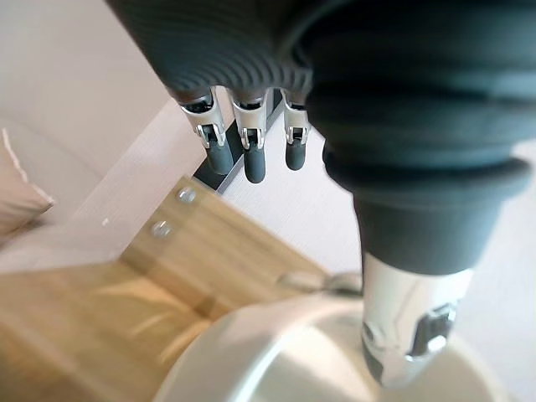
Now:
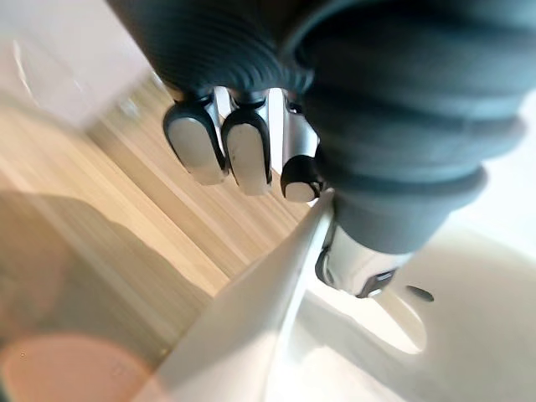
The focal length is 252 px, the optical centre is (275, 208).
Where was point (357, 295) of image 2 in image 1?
on the gripper
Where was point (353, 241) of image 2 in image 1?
on the gripper
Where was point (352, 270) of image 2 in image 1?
on the gripper
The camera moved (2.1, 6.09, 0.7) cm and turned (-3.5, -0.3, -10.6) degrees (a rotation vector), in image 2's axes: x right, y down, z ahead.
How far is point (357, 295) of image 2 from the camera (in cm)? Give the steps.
Match in image 1: it moves with the camera, so can't triangulate
Depth ≈ 9.0 cm
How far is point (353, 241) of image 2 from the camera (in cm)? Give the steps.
Match in image 1: it moves with the camera, so can't triangulate
Depth ≈ 7.0 cm
